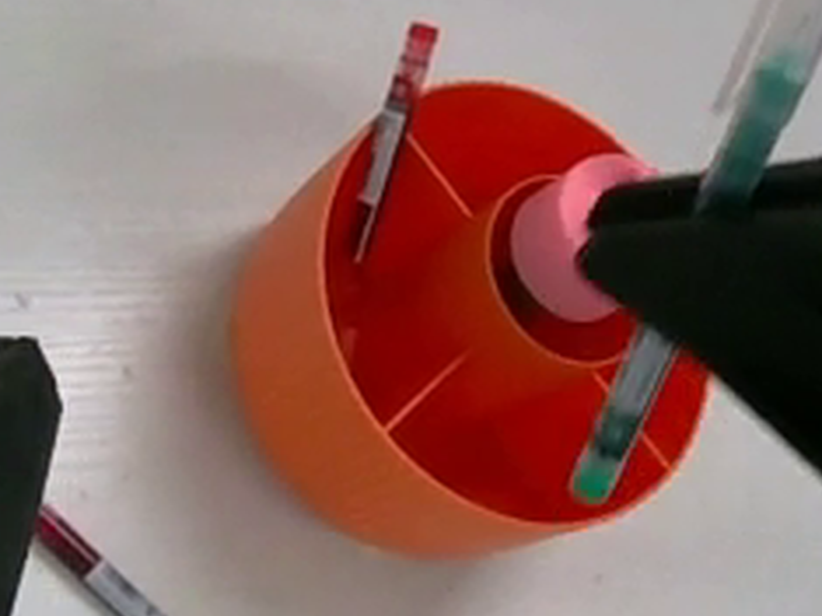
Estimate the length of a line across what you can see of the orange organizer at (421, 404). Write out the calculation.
True size ~ 12.2 cm
Edges: (394, 173), (530, 541)
Size in the image = sqrt((530 - 394)**2 + (541 - 173)**2) = 392 px
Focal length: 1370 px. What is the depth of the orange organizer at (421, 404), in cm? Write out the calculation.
Depth = focal length * true size / size in the image = 1370 * 12.2 / 392 = 42.6 cm
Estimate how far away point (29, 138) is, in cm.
46.3
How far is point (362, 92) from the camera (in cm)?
54.5
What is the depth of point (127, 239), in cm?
47.0
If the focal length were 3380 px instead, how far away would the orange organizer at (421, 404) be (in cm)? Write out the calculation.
Depth = focal length * true size / size in the image = 3380 * 12.2 / 392 = 105.2 cm
